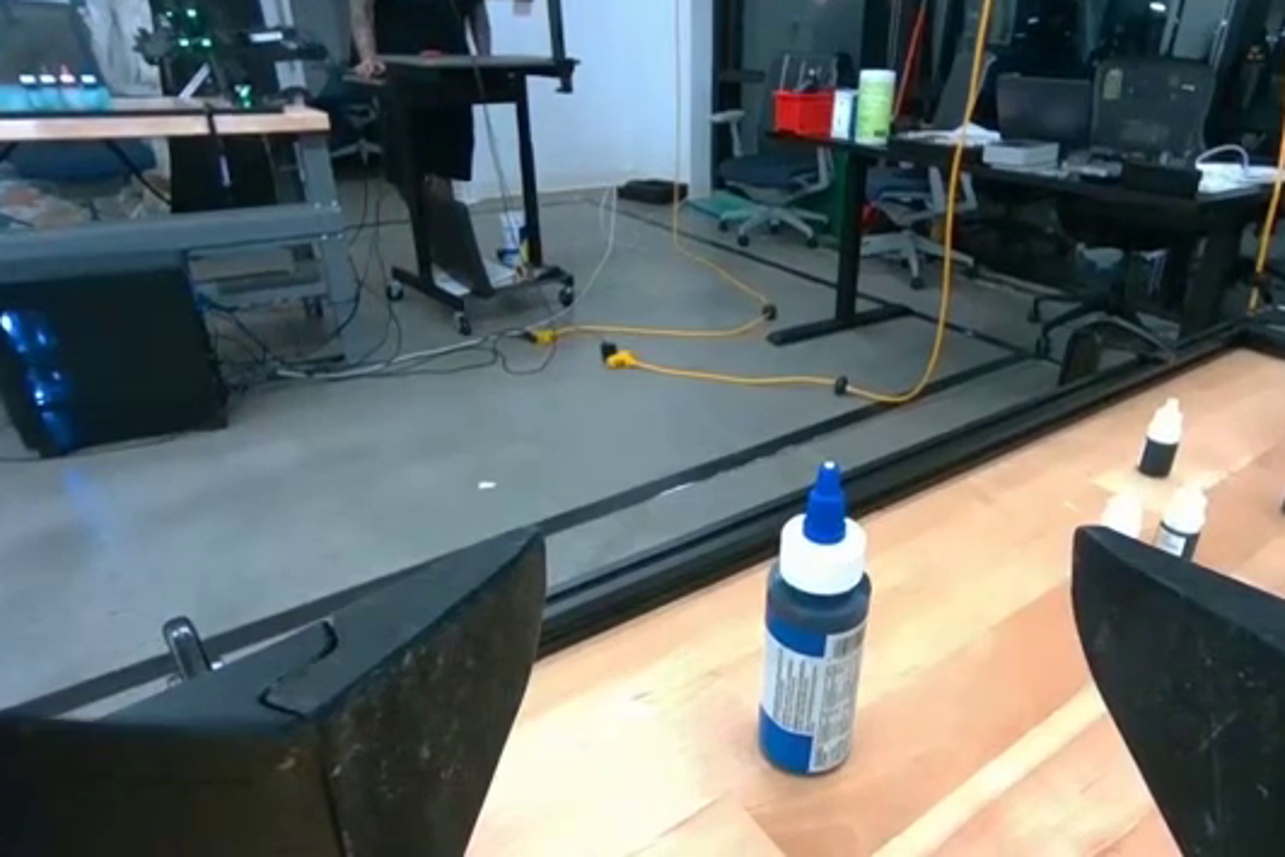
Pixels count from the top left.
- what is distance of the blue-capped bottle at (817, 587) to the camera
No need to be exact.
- 24 cm.
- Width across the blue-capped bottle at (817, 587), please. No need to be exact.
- 3 cm.
